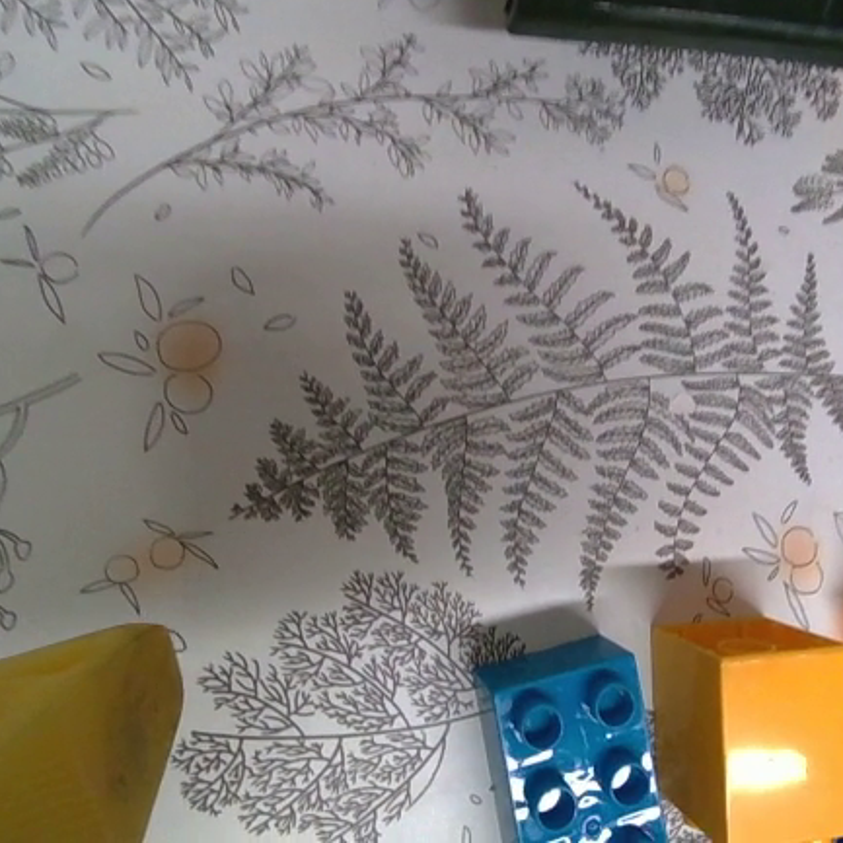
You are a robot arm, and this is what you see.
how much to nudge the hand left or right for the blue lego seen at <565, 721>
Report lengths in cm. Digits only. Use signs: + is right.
1.1
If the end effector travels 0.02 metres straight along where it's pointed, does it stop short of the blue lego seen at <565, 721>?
yes
